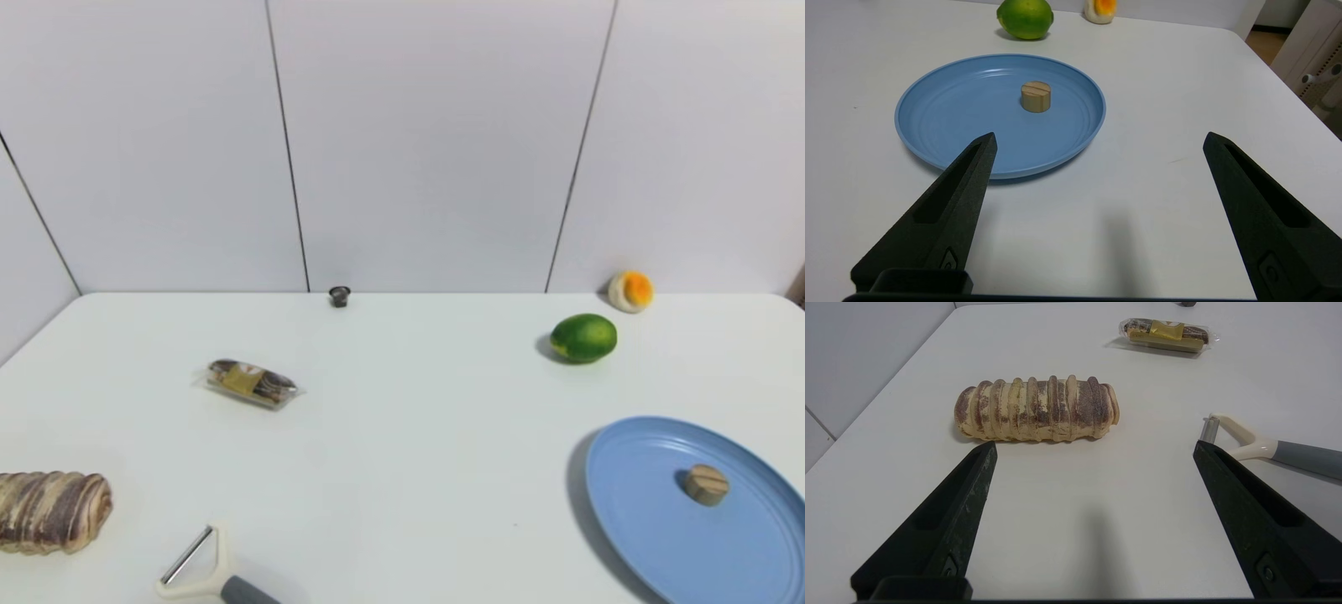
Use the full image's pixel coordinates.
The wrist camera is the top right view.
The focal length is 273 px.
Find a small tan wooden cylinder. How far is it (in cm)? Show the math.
Position in the image: (1035, 97)
Edges: (1035, 112), (1036, 81)
Span in pixels = √((1036 - 1035)² + (112 - 81)²) = 31 px
Actual span ≈ 3.5 cm
Distance from the camera = focal length · actual span / span in pixels = 273 · 3.5 / 31 = 30.8 cm
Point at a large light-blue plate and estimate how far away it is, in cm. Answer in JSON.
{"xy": [944, 125], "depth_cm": 26.7}
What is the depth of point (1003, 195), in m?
0.22
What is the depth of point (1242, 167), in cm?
9.6
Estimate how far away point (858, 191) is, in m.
0.21
